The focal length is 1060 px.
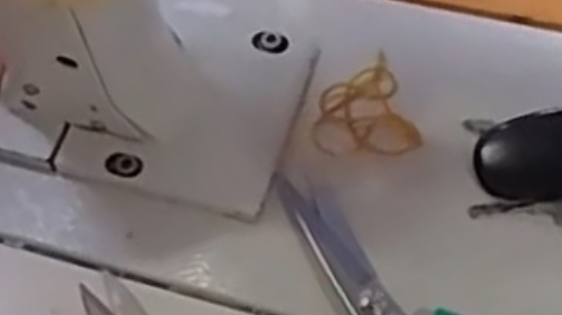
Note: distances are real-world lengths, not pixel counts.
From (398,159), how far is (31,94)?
0.17 m

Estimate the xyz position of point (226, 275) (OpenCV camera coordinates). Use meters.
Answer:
(-0.024, 0.051, 0.461)

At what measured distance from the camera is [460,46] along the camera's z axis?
51.8 cm

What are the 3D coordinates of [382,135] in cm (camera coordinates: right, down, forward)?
(4.6, -1.0, 49.3)

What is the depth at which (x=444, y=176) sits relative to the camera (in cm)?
48.0

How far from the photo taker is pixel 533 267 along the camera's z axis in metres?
0.46

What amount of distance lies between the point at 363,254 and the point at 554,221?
0.08 meters

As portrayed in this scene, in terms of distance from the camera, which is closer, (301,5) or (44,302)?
(44,302)

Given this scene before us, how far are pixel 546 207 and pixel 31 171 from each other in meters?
0.23

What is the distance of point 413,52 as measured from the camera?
51.9 centimetres

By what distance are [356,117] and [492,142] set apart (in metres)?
0.06

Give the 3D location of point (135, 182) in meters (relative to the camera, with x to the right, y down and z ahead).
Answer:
(-0.066, 0.012, 0.482)

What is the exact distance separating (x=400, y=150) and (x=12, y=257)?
7.20 inches

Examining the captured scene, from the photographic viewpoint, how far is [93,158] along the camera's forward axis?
487mm

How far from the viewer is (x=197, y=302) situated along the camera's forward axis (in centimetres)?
45.7

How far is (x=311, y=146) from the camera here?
1.603ft

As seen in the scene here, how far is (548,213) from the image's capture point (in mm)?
468

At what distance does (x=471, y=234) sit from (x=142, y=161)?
0.15m

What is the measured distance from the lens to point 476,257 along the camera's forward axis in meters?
0.46

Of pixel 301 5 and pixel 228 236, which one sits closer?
pixel 228 236

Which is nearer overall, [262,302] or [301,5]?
[262,302]
